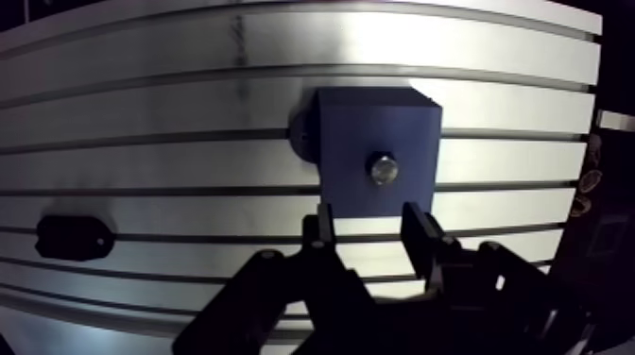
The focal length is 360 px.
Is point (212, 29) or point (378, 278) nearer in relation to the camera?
point (212, 29)

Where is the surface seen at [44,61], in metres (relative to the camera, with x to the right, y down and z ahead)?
(-0.237, -0.109, 0.256)

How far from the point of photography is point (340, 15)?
24.7 centimetres

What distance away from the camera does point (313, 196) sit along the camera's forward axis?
1.013 feet

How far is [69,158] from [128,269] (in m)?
0.133

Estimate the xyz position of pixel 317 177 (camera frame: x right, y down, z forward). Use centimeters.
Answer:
(1.1, -0.3, 30.1)

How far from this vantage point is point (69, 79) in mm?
264

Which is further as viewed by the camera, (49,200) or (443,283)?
(49,200)

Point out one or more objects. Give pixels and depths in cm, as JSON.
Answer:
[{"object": "blue block", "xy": [350, 132], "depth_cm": 21.2}, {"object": "bench", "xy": [142, 113], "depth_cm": 27.9}]

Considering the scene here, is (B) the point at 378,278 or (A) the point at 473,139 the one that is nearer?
(A) the point at 473,139

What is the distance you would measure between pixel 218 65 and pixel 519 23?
0.253 meters

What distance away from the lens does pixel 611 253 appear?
1.530 metres

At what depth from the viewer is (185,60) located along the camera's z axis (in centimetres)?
26.1

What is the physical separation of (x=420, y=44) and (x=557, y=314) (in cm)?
22.1

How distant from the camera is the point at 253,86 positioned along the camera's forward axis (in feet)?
0.886

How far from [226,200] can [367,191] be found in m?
0.137

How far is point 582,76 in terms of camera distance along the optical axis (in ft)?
0.831

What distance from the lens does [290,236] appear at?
33.3cm
